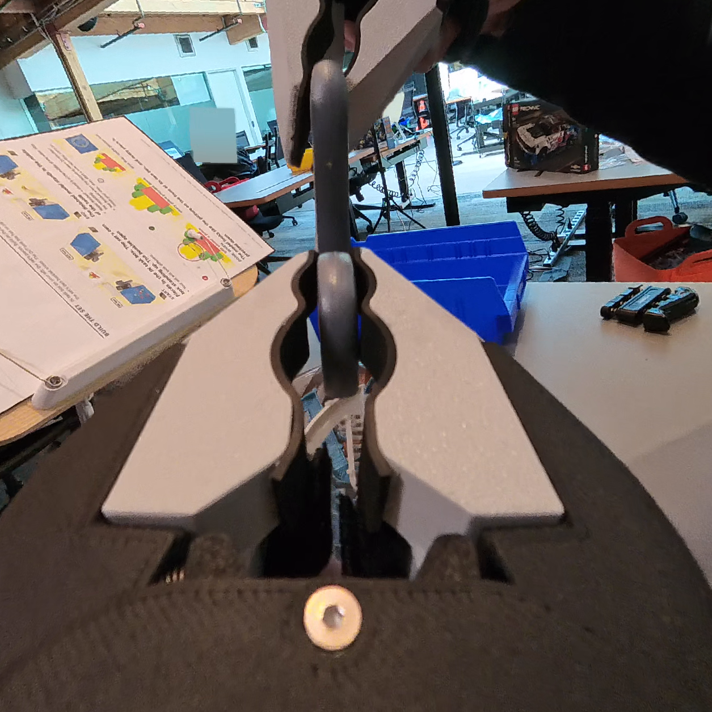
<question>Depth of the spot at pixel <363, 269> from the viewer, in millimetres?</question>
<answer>About 118 millimetres from the camera.</answer>
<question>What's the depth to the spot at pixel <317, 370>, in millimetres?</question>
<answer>602 millimetres, roughly.</answer>
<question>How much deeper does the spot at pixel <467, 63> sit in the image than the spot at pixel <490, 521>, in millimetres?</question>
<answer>Close to 195 millimetres.</answer>
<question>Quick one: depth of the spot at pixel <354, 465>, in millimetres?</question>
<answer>About 427 millimetres from the camera.</answer>
